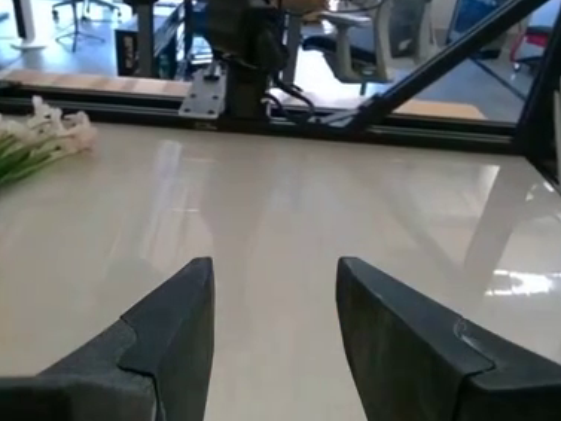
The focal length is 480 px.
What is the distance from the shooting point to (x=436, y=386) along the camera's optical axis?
67mm

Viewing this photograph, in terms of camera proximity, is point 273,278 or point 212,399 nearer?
point 212,399

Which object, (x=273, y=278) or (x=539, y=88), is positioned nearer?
(x=273, y=278)

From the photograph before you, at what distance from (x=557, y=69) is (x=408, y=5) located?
5.848 feet

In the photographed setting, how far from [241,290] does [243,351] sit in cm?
6.1

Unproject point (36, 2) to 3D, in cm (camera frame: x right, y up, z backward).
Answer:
(-178.5, 152.6, -330.6)

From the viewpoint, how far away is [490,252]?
465 mm

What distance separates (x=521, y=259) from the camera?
18.12 inches

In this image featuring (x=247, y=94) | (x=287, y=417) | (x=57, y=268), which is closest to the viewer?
(x=287, y=417)

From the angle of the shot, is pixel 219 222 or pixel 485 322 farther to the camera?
pixel 219 222

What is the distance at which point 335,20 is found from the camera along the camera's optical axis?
7.312 ft

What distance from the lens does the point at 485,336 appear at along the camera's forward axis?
0.072m

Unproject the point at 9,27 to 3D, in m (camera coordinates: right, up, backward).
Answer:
(-2.266, 1.533, -3.762)

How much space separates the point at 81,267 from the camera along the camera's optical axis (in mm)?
375

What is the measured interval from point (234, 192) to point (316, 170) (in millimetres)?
111

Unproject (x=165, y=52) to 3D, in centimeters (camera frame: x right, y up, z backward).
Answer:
(-52.7, 72.3, -214.9)

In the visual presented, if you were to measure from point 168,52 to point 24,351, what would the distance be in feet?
7.031

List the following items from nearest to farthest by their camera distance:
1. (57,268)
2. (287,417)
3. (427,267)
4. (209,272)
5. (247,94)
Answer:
(209,272), (287,417), (57,268), (427,267), (247,94)

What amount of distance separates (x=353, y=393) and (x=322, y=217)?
198 mm

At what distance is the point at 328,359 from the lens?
1.096 feet

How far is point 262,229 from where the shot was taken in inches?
17.73

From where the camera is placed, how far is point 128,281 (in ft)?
1.213

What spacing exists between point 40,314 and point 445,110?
681 mm
